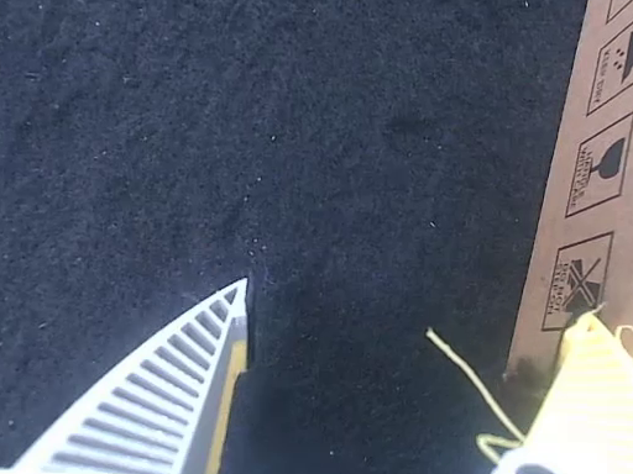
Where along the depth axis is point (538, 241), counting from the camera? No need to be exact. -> ~16 cm
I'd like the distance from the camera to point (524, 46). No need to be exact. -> ~18 cm
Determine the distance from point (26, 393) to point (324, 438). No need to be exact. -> ~8 cm
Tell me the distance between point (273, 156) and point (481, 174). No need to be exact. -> ~6 cm
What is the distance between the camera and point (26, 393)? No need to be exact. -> ~14 cm
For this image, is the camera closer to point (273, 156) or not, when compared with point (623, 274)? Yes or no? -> No
